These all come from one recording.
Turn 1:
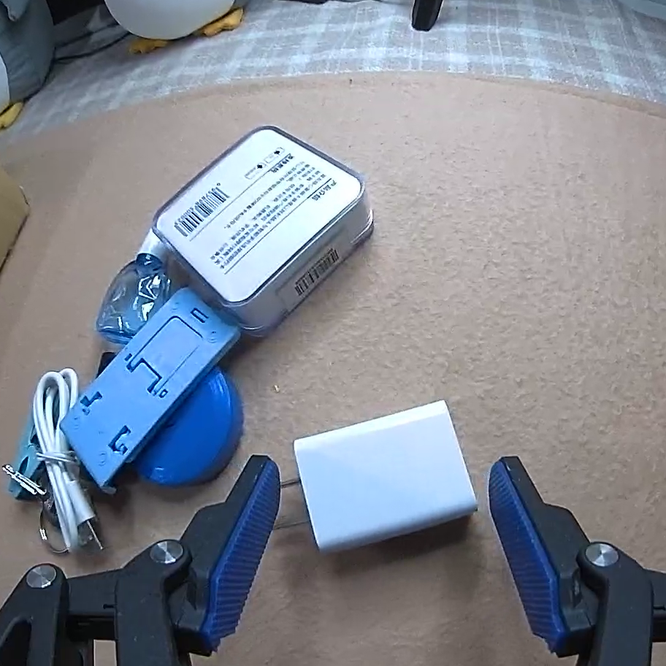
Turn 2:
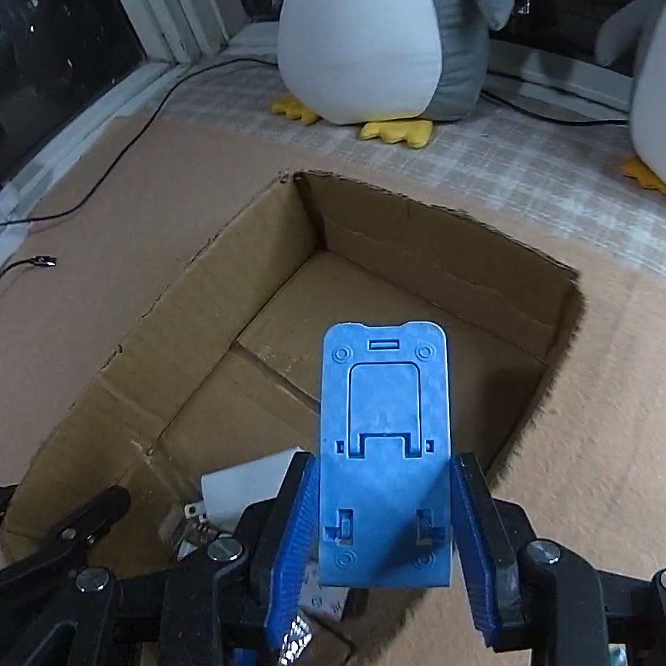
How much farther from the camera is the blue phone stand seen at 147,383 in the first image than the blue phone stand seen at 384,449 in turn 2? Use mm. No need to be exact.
23
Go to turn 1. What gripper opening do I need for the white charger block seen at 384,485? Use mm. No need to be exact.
46
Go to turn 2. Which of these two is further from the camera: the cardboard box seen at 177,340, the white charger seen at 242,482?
cardboard box
